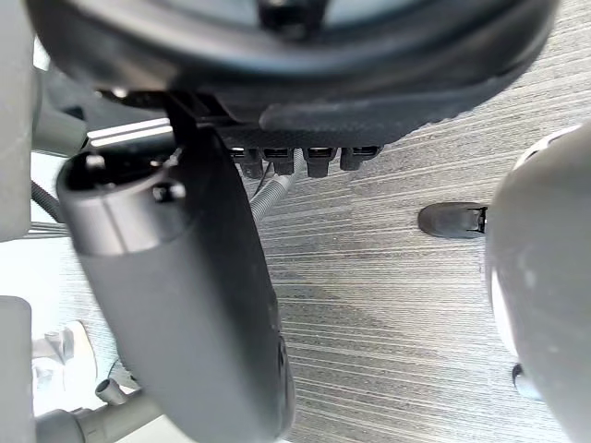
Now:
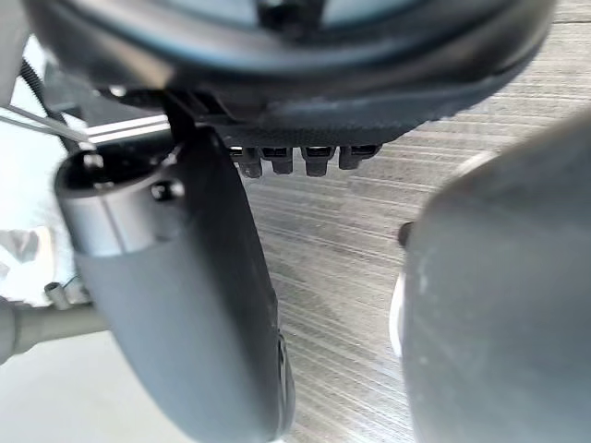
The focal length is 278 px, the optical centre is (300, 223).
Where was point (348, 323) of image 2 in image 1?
[397, 327]
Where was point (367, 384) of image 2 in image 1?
[438, 383]
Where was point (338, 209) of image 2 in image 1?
[349, 216]
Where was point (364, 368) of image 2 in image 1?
[429, 368]
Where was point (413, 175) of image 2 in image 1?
[412, 161]
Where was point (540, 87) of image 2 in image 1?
hidden
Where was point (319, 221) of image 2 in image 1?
[334, 234]
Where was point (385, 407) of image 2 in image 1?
[464, 402]
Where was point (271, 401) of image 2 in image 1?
on the gripper
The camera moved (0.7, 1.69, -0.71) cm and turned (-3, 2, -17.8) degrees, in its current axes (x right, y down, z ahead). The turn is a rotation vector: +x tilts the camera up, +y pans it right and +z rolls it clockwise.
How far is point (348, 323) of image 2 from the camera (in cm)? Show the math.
Same point in image 1: (397, 327)
Lens distortion: small
Corrected for the turn = (397, 327) rotated by (3, -2, 17.8) degrees = (352, 332)
Disparity in y = 332 - 323 = 9 px, too small to triangulate
Depth ≈ 60.2 cm
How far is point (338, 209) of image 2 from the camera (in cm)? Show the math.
Same point in image 1: (349, 216)
Lens distortion: small
Corrected for the turn = (349, 216) rotated by (3, -2, 17.8) degrees = (341, 215)
Disparity in y = 215 - 209 = 6 px, too small to triangulate
Depth ≈ 63.8 cm
